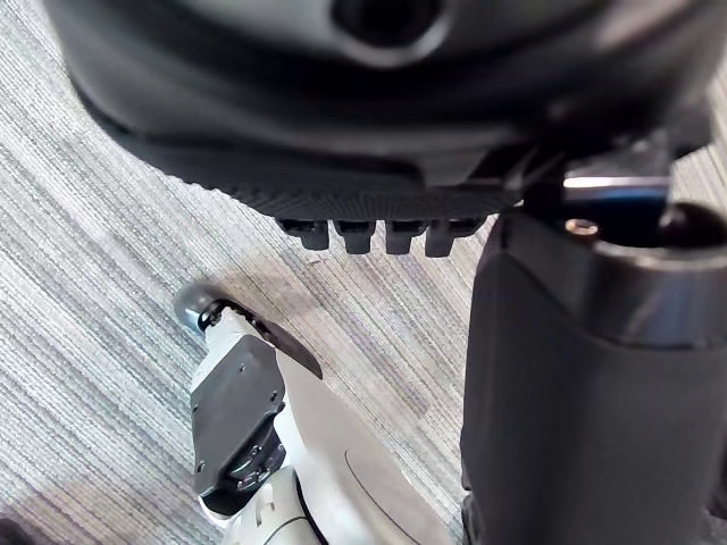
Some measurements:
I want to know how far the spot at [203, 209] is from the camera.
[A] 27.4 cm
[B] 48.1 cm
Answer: B
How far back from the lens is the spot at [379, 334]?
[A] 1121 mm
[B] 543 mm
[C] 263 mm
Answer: B
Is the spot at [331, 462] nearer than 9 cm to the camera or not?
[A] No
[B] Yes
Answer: A
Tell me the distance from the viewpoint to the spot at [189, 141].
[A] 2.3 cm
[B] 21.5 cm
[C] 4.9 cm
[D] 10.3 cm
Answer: C
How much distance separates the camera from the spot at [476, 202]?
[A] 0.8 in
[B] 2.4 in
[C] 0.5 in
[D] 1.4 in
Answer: B
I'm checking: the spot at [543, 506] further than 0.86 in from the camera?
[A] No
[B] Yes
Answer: B
